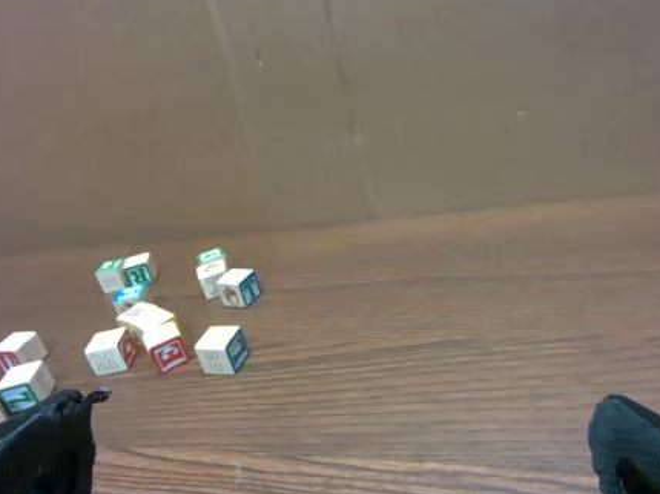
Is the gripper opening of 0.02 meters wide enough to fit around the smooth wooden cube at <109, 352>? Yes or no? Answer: no
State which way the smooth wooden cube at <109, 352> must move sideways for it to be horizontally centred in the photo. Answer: right
